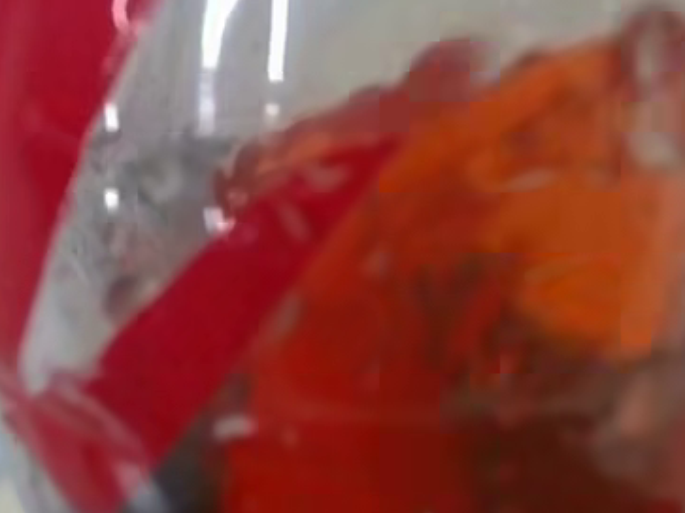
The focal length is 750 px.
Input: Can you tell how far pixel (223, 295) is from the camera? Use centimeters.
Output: approx. 10.0 cm
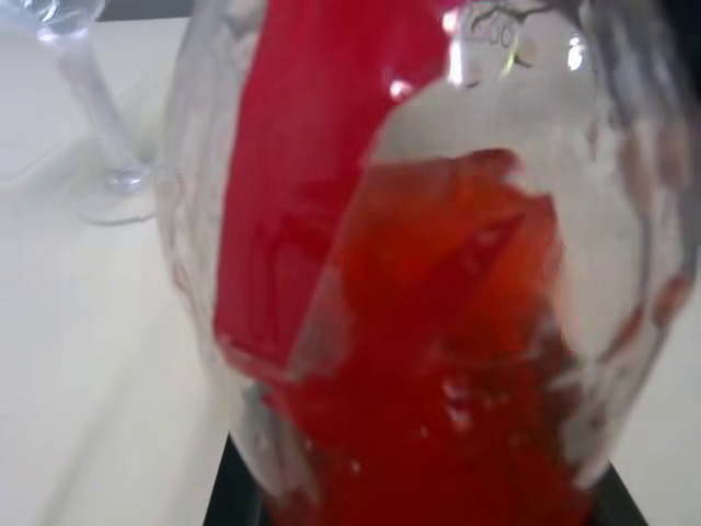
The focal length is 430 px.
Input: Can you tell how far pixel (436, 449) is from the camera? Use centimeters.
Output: approx. 6.7 cm
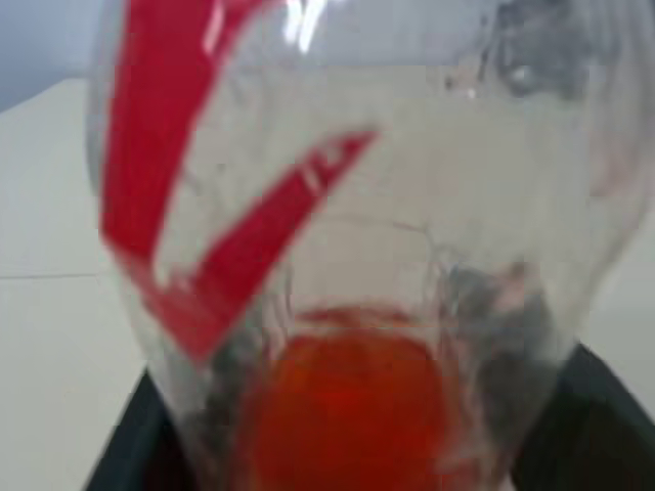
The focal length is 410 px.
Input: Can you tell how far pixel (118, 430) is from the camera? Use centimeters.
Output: approx. 6.2 cm
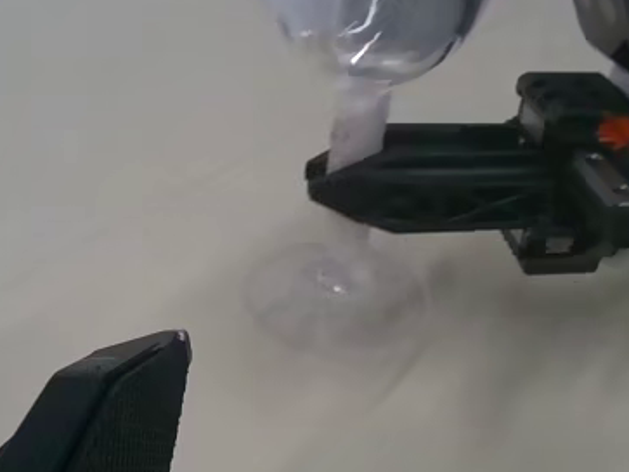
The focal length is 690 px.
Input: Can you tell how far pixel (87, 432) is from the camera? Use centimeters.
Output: approx. 6.9 cm
